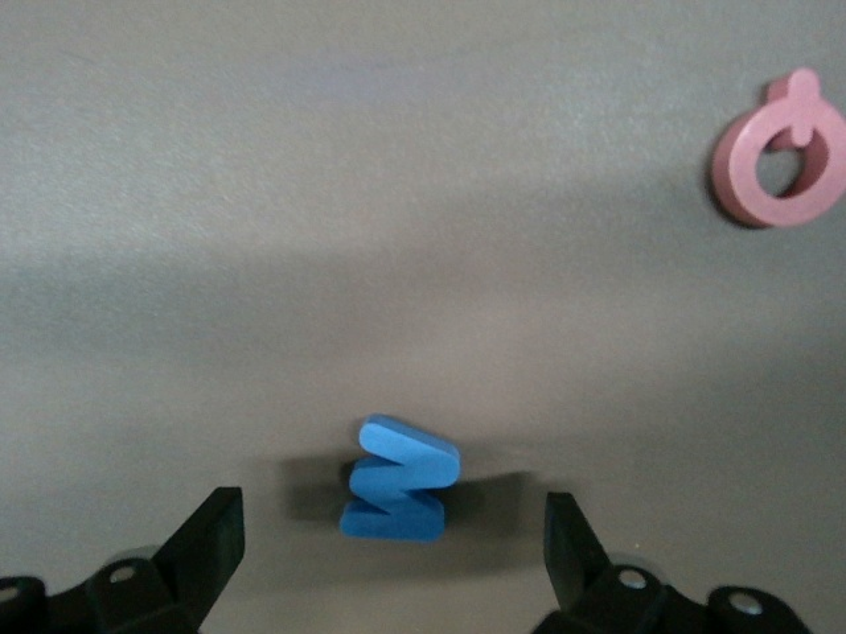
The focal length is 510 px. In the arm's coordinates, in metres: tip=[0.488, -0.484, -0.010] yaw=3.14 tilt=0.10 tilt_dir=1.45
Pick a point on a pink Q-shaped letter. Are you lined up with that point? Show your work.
Pink Q-shaped letter: pixel (797, 119)
Where the gripper would land: (394, 516)
Error right in the picture ≈ 0.110 m
Error up in the picture ≈ 0.116 m
Picture right, in the arm's axes = (cos(yaw), sin(yaw)) = (cos(3.14), sin(3.14)) = (-1.000, 0.002)
Picture up, in the arm's axes = (-sin(yaw), cos(yaw)) = (-0.002, -1.000)
Move = error right × picture right + error up × picture up = 0.110 × (-1.000, 0.002) + 0.116 × (-0.002, -1.000) = (-0.110, -0.116) m
New position = tip + move = (0.488, -0.484) + (-0.110, -0.116) = (0.378, -0.600) m
Length of the move = √((-0.110)² + (-0.116)²) = 0.160 m
Lined up (within 0.02 m)? 0.160 ≥ 0.02, so no
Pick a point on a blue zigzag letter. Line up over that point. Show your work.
Blue zigzag letter: pixel (415, 461)
Where the gripper would land: (394, 516)
Error right in the picture ≈ 0.008 m
Error up in the picture ≈ 0.023 m
Picture right, in the arm's axes = (cos(yaw), sin(yaw)) = (cos(3.14), sin(3.14)) = (-1.000, 0.002)
Picture up, in the arm's axes = (-sin(yaw), cos(yaw)) = (-0.002, -1.000)
Move = error right × picture right + error up × picture up = 0.008 × (-1.000, 0.002) + 0.023 × (-0.002, -1.000) = (-0.008, -0.023) m
New position = tip + move = (0.488, -0.484) + (-0.008, -0.023) = (0.480, -0.507) m
Length of the move = √((-0.008)² + (-0.023)²) = 0.024 m
Lined up before the move (within 0.02 m)? 0.024 ≥ 0.02, so no
